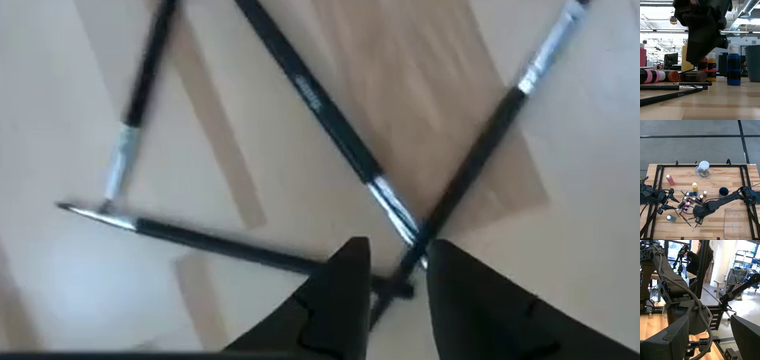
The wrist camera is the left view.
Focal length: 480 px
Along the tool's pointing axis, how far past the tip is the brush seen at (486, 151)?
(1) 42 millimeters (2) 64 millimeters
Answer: (1)
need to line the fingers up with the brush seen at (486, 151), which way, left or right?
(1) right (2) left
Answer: (1)
